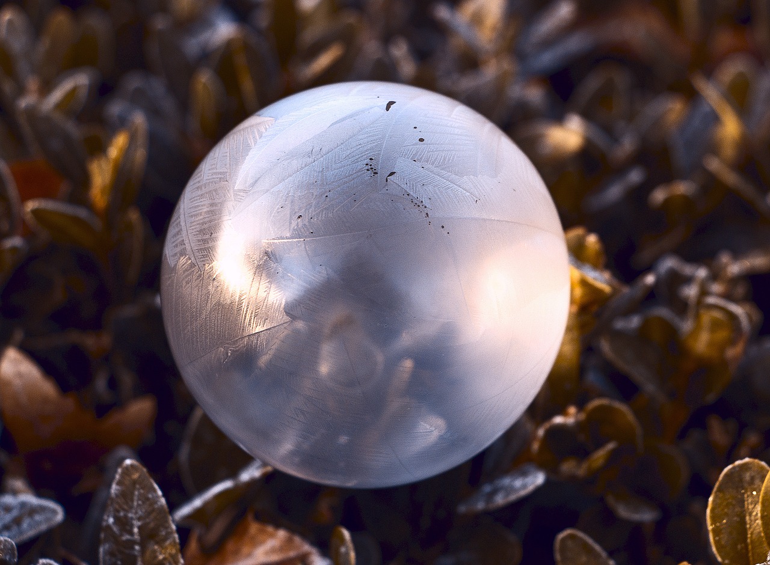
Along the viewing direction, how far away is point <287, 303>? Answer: ~162 mm
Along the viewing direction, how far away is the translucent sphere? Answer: ~160 mm
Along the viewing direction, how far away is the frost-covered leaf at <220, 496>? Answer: ~189 mm
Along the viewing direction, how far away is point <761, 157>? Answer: ~249 mm
